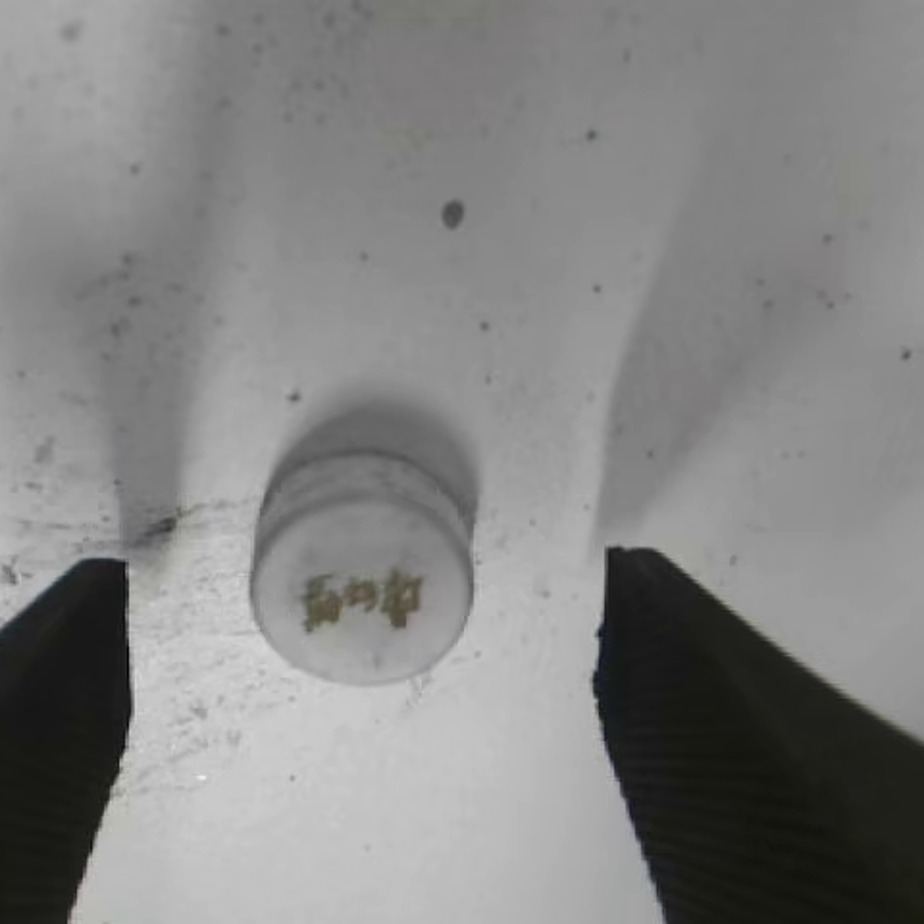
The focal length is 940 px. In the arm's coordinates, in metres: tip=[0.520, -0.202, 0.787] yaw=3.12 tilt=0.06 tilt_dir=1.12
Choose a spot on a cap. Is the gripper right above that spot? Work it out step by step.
Cap: pixel (360, 566)
Going straight down, the gripper lands at: (371, 614)
Gap right in the image: about -0.001 m
Gap up in the image: about 0.007 m
Image right, in the arm's axes = (cos(yaw), sin(yaw)) = (cos(3.12), sin(3.12)) = (-1.000, 0.022)
Image up, in the arm's axes = (-sin(yaw), cos(yaw)) = (-0.022, -1.000)
Move = gap right * image right + gap up * image up = -0.001 * (-1.000, 0.022) + 0.007 * (-0.022, -1.000) = (0.001, -0.007) m
Goal = tip + move = (0.520, -0.202) + (0.001, -0.007) = (0.521, -0.209) m
Distance to move = sqrt(0.001^2 + (-0.007)^2) = 0.007 m
Lined up (within 0.02 m)? 0.007 < 0.02, so yes
